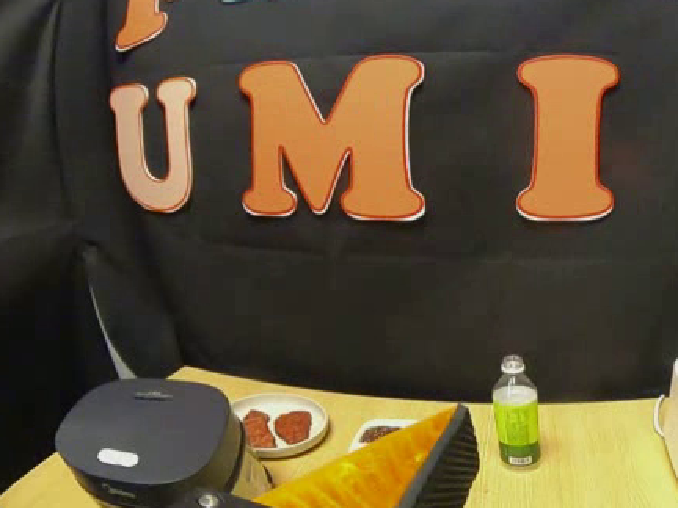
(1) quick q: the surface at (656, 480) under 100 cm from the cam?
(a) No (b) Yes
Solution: (b)
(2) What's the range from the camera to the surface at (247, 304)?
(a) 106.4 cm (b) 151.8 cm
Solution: (a)
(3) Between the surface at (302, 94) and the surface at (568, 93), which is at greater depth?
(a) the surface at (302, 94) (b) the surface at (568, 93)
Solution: (a)
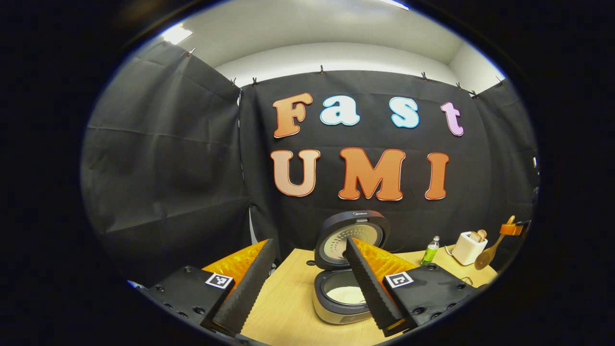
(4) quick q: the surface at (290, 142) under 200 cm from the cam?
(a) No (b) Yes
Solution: (b)
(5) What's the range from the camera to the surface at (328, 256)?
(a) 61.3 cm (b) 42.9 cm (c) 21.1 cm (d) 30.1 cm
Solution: (b)
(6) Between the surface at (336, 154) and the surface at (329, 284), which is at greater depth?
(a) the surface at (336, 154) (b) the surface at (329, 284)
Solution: (a)
